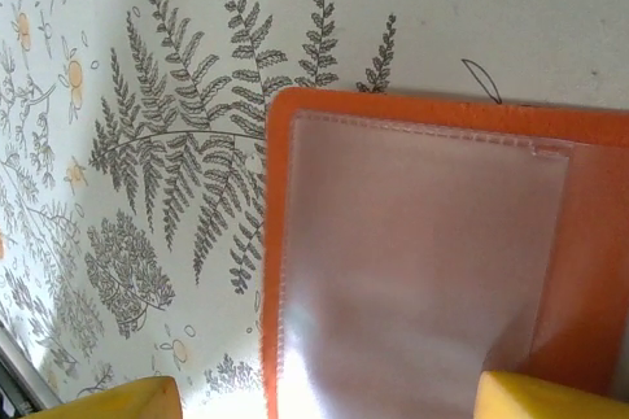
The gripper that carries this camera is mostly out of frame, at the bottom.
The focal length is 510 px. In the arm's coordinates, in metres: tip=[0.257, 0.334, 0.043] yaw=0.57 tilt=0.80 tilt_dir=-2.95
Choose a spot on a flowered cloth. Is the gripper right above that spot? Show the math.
Flowered cloth: pixel (165, 90)
Spot straight below the gripper: (407, 353)
Offset right in the picture ≈ -0.097 m
Offset up in the picture ≈ 0.062 m
Picture right, in the arm's axes = (cos(yaw), sin(yaw)) = (cos(0.57), sin(0.57)) = (0.842, 0.540)
Picture up, in the arm's axes = (-sin(yaw), cos(yaw)) = (-0.540, 0.842)
Move = offset right × picture right + offset up × picture up = -0.097 × (0.842, 0.540) + 0.062 × (-0.540, 0.842) = (-0.115, 0.000) m
Target = tip + move = (0.257, 0.334) + (-0.115, 0.000) = (0.142, 0.334) m
Length of the move = √((-0.115)² + 0.000²) = 0.115 m
Lined up (within 0.02 m)? 0.115 ≥ 0.02, so no
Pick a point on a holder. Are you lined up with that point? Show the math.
Holder: pixel (424, 271)
Spot straight below the gripper: (407, 353)
Offset right in the picture ≈ 0.004 m
Offset up in the picture ≈ 0.020 m
Picture right, in the arm's axes = (cos(yaw), sin(yaw)) = (cos(0.57), sin(0.57)) = (0.842, 0.540)
Picture up, in the arm's axes = (-sin(yaw), cos(yaw)) = (-0.540, 0.842)
Move = offset right × picture right + offset up × picture up = 0.004 × (0.842, 0.540) + 0.020 × (-0.540, 0.842) = (-0.007, 0.019) m
Target = tip + move = (0.257, 0.334) + (-0.007, 0.019) = (0.250, 0.353) m
Length of the move = √((-0.007)² + 0.019²) = 0.02025 m
Lined up (within 0.02 m)? 0.02025 ≥ 0.02, so no
